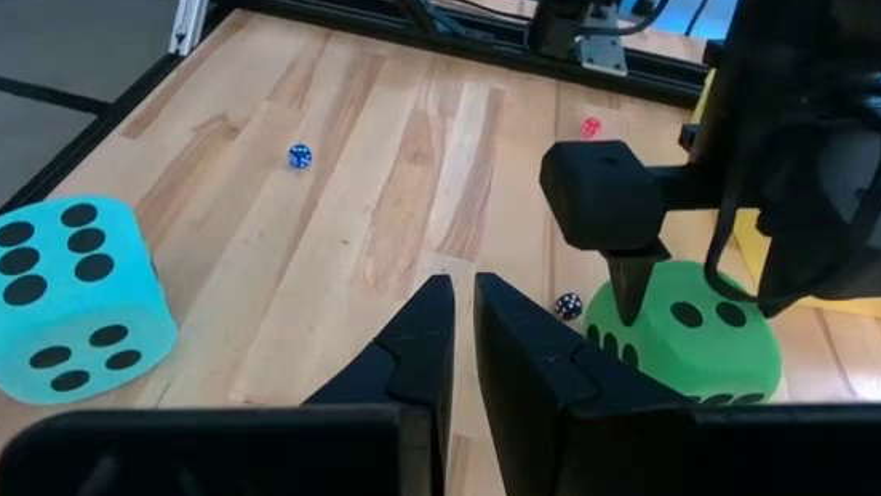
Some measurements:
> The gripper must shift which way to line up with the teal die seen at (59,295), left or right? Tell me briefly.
Confirmed: left.
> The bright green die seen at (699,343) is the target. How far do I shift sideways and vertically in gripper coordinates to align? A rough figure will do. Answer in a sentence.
You'd move 0.13 meters to the right and 0.10 meters down.
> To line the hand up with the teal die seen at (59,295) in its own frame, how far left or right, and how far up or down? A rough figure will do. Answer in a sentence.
To line the gripper up with the teal die seen at (59,295) in its own frame, it should move 0.18 meters to the left and 0.06 meters down.
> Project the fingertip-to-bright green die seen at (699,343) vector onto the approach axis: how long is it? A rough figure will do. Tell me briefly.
Roughly 0.13 meters.
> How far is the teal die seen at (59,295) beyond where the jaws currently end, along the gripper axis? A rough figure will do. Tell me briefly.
Close to 0.11 meters.
